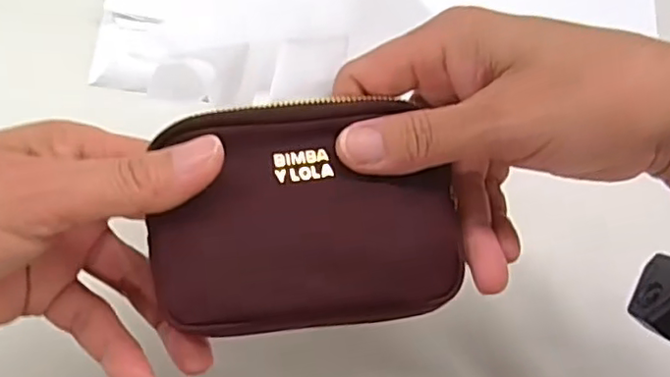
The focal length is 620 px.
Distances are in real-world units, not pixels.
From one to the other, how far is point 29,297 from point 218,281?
79 mm

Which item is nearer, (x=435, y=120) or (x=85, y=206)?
(x=85, y=206)

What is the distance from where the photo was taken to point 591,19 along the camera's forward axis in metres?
0.439

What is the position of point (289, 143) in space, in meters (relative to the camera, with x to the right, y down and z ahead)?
(-0.017, -0.017, 0.234)

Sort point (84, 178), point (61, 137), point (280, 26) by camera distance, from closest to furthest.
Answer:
point (84, 178) → point (61, 137) → point (280, 26)

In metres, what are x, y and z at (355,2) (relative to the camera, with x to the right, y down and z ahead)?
(0.008, -0.076, 0.254)

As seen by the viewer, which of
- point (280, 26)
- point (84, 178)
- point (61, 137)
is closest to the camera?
point (84, 178)

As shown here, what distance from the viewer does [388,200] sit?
0.228m

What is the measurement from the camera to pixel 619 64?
201 millimetres

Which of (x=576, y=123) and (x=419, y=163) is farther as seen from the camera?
(x=419, y=163)

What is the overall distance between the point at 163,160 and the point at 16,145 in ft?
0.152

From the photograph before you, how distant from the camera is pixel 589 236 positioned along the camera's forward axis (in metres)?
0.359

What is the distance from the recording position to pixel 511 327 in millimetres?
347

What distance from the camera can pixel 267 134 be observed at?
23.4 cm

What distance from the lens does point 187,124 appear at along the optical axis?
0.749ft

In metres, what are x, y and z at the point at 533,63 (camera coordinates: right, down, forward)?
(0.065, -0.041, 0.204)

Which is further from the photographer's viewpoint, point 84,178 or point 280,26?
point 280,26

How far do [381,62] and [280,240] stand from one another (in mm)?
78

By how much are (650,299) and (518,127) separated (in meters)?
0.097

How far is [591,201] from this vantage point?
1.191ft

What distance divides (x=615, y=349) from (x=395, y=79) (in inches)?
8.67

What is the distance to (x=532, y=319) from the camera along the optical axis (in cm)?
34.9
